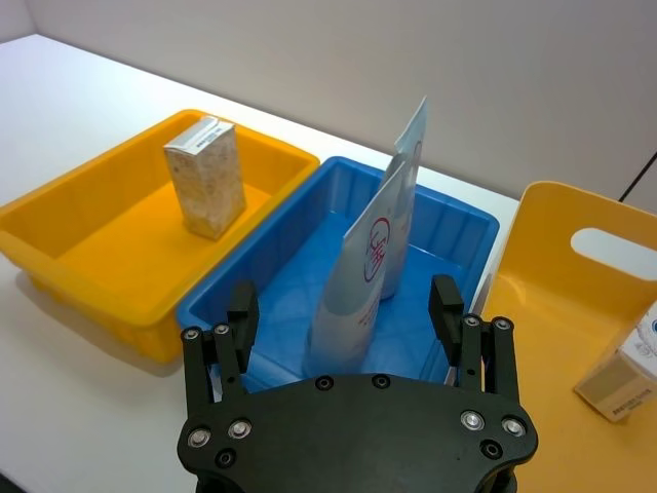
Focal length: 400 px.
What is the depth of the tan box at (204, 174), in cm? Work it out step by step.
Physical span ≈ 10.9 cm
Opposite edges: (197, 122), (214, 238)
Apparent span = √((214 − 197)² + (238 − 122)²) = 117 px
Depth = focal length × physical span / apparent span = 400 × 10.9 / 117 = 37.3 cm
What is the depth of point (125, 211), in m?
0.413
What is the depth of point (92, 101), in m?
0.569
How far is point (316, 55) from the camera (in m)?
0.511
